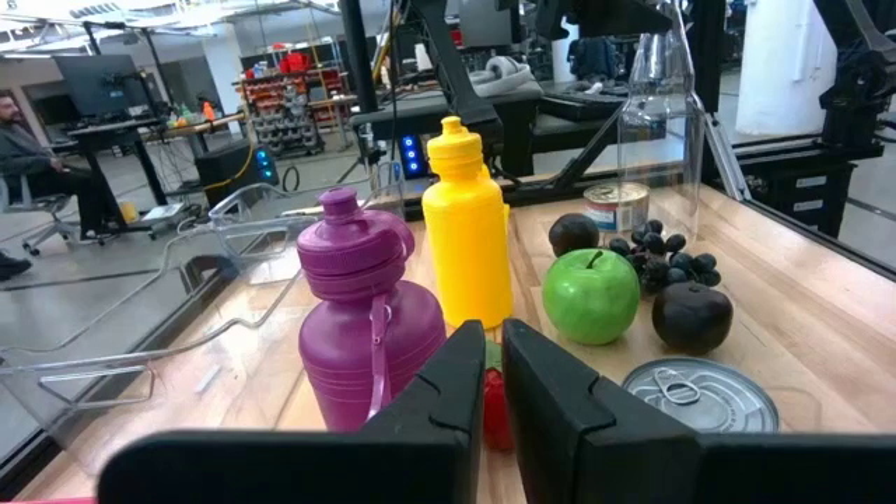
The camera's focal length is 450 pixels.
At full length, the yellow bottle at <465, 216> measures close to 0.193 metres.
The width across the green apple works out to 0.076 metres.
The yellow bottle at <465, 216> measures 0.070 metres across.
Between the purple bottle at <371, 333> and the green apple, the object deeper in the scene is the green apple.
